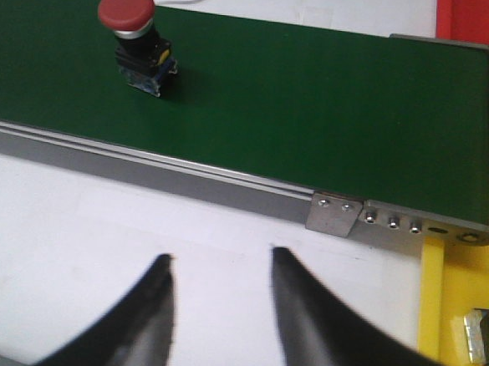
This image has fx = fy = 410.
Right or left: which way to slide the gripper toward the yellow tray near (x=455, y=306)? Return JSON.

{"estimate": "right"}

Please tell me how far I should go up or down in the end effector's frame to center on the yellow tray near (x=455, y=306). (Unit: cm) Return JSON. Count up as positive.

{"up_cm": -12.7}

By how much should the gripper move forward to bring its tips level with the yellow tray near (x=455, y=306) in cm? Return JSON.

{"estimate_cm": 15.0}

